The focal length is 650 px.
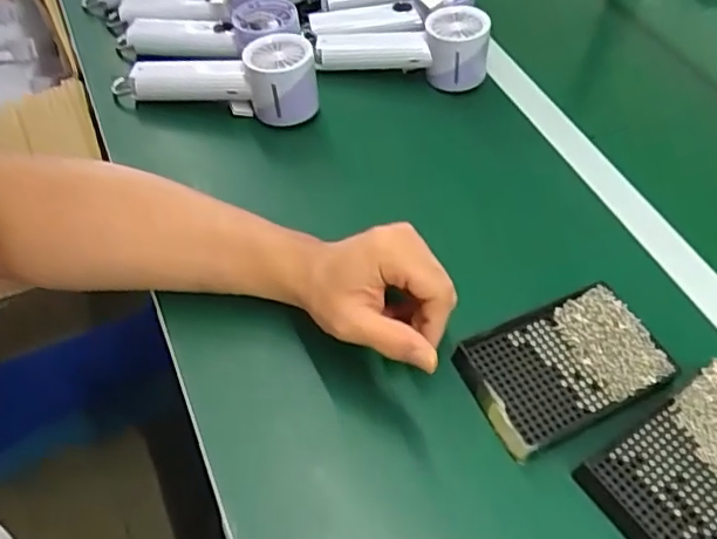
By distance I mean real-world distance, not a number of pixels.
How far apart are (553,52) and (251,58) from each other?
841 mm

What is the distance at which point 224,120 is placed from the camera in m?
0.628

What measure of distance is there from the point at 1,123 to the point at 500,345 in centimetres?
48.4

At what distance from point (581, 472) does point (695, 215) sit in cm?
45.3

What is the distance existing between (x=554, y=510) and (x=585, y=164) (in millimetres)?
365

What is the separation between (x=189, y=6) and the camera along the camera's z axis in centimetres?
65.8

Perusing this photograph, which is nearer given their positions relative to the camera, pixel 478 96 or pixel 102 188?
pixel 102 188

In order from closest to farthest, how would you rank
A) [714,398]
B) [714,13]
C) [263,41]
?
[714,398]
[263,41]
[714,13]

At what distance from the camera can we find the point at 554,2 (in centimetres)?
112.9

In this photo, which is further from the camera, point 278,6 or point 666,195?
point 666,195

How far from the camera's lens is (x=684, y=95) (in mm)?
759

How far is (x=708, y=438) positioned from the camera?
0.438 m

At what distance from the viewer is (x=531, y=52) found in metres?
1.272

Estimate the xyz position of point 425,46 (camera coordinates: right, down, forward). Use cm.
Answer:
(6.6, -22.0, 64.4)

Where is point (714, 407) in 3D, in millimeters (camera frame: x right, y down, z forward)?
(244, 95, 448)

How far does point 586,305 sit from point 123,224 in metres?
0.342

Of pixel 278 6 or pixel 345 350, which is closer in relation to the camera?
pixel 345 350

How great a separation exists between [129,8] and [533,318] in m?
0.507

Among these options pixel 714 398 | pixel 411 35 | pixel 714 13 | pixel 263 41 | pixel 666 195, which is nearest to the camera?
pixel 714 398

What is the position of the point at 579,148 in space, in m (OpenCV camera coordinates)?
(0.225, -0.124, 0.666)

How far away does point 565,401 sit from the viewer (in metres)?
0.453

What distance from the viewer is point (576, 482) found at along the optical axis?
0.428m

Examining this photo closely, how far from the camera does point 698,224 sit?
751 mm
